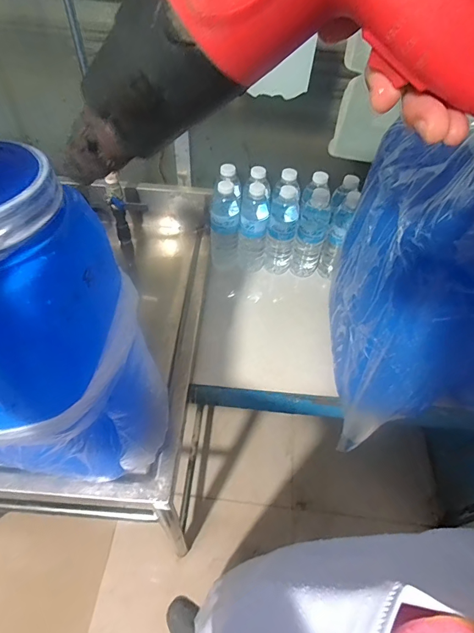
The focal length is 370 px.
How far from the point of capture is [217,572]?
1.185 meters

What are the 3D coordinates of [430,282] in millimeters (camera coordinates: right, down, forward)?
(210, -37, 403)

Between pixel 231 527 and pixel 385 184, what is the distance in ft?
3.957

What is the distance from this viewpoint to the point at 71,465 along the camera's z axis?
1.483 feet

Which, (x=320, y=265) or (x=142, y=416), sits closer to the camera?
(x=142, y=416)

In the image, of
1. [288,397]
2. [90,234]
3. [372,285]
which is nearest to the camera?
[90,234]

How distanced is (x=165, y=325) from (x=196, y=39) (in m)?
0.742

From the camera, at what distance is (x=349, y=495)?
1.397 m

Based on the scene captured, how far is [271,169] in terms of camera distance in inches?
31.42

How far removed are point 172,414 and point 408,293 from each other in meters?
0.389

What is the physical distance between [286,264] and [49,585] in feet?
4.512

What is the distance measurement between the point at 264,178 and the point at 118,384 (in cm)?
54.5

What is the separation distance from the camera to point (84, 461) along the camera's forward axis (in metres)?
0.440

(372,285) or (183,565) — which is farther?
(183,565)

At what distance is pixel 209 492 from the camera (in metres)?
1.332

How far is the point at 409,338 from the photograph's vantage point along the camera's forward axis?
474 millimetres

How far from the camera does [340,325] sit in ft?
2.055

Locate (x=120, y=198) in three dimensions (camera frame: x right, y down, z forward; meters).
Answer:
(-0.236, -0.239, 0.750)

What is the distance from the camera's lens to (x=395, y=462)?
1414 millimetres

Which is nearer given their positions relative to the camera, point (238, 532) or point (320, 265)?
point (320, 265)

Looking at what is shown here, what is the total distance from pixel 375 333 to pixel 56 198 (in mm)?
414

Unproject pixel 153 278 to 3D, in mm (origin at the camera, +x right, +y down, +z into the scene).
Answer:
(-207, -95, 921)

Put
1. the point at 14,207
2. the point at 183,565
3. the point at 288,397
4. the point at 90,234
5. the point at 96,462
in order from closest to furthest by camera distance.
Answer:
the point at 14,207, the point at 90,234, the point at 96,462, the point at 288,397, the point at 183,565
